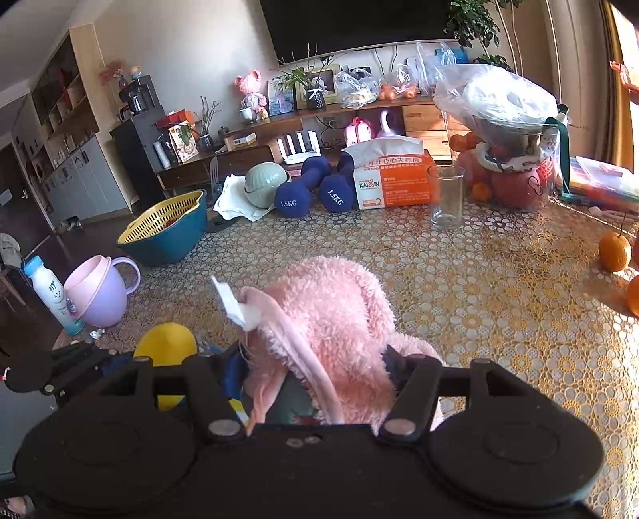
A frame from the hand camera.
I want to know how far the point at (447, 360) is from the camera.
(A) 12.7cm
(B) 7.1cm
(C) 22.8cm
(C) 22.8cm
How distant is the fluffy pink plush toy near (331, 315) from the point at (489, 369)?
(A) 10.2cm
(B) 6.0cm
(B) 6.0cm
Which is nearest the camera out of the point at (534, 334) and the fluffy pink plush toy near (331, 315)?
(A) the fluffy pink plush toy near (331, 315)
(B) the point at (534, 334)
(A) the fluffy pink plush toy near (331, 315)
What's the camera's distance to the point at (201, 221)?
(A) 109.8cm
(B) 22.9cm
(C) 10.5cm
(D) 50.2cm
(D) 50.2cm
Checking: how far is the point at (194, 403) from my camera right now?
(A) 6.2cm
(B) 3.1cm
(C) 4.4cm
(A) 6.2cm
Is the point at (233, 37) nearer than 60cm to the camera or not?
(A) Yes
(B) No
(B) No
